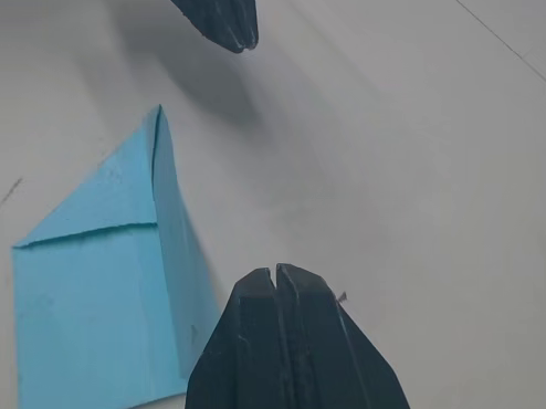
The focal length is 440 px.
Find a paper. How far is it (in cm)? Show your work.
Pixel: (117, 313)
Endpoints: (14, 293), (198, 243)
Span in pixels = √((198 − 14)² + (293 − 243)²) = 191 px
Actual span ≈ 7.1 cm
Depth = focal length × actual span ÷ span in pixels = 440 × 7.1 ÷ 191 = 16.4 cm
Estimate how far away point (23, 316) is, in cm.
15.3
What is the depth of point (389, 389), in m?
0.065
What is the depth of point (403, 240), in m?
0.196
